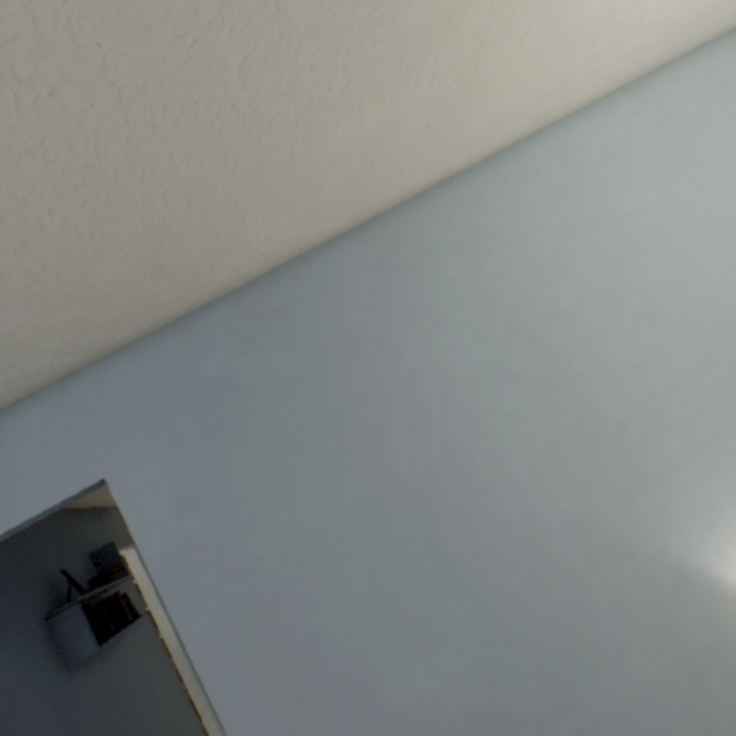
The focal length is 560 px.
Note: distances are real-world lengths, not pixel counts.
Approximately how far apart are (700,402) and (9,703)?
10.4ft

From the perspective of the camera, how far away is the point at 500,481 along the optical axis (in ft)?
6.74

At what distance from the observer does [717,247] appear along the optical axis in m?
2.36

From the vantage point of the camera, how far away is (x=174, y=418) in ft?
6.45

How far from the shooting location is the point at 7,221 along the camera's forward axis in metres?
1.11

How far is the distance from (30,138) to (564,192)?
198cm

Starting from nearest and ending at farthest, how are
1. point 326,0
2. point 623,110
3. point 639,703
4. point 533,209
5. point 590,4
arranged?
point 326,0, point 590,4, point 639,703, point 533,209, point 623,110

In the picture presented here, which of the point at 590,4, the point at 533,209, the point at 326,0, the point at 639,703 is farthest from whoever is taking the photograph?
the point at 533,209

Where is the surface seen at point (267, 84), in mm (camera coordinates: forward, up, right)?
(1211, 620, -226)

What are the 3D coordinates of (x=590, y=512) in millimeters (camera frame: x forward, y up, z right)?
(2066, -514, 775)

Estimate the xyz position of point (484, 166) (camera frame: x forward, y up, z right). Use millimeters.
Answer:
(2339, 816, 457)

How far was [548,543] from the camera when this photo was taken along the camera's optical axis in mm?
2023

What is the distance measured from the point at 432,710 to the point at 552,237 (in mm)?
1778

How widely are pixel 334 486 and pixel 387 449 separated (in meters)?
0.23

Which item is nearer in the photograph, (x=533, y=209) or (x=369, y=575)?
(x=369, y=575)

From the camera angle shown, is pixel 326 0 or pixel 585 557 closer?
pixel 326 0

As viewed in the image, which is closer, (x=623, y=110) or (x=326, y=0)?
(x=326, y=0)

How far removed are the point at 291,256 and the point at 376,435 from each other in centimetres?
75

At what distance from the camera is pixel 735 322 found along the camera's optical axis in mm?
2296

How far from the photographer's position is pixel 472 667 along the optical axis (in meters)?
1.90

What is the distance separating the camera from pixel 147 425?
6.39 feet

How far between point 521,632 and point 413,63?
1.79 metres

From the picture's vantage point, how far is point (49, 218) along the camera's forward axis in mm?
1177
